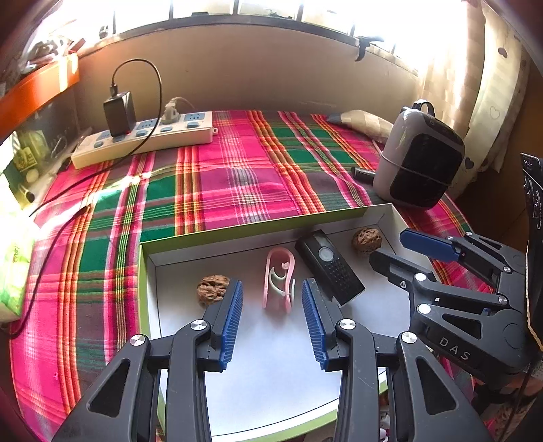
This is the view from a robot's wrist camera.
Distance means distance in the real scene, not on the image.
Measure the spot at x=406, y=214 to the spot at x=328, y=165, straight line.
Approx. 13.3 centimeters.
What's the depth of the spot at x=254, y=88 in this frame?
Approx. 39.6 centimeters.
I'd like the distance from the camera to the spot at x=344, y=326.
Approx. 7.5 centimeters.
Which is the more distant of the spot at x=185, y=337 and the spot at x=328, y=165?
The spot at x=328, y=165.
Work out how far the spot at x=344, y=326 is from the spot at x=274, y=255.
Approx. 9.3 centimeters.
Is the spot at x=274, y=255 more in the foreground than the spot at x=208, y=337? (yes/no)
No.
